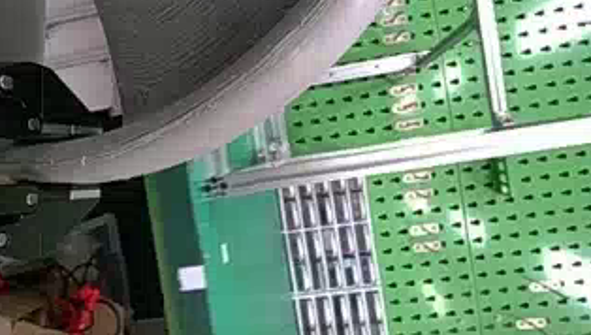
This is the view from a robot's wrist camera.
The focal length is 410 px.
<question>Please compute the straight-line distance between the point at <239, 298> and the point at <467, 83>.
a: 524 millimetres b: 1840 millimetres c: 982 millimetres</question>
<answer>c</answer>
<question>Depth-wise, the point at <467, 83> or the point at <239, 298>: which comes first?
a: the point at <467, 83> b: the point at <239, 298></question>
<answer>b</answer>
<question>In the actual world, the point at <390, 230> is how far from the point at <516, 256>?
a: 355 millimetres b: 92 millimetres c: 181 millimetres d: 696 millimetres</question>
<answer>a</answer>
<question>If you stretched a string from the point at <431, 215> straight to the point at <520, 170>, how long would it be?
a: 271 millimetres b: 136 millimetres</question>
<answer>a</answer>
<question>So how far away from us is the point at <398, 234> in this picture?
a: 1196 millimetres b: 767 millimetres c: 493 millimetres d: 316 millimetres</question>
<answer>a</answer>
<question>Estimate how far from the lens the point at <390, 230> is.
a: 1196 millimetres b: 11560 millimetres c: 5427 millimetres d: 2548 millimetres</question>
<answer>a</answer>
<question>Depth reading at the point at <520, 170>?
a: 1177 millimetres b: 418 millimetres c: 249 millimetres d: 701 millimetres</question>
<answer>a</answer>
<question>What's the z-distance of the point at <431, 215> from the camera?
a: 2202 millimetres b: 1190 millimetres</question>
<answer>b</answer>
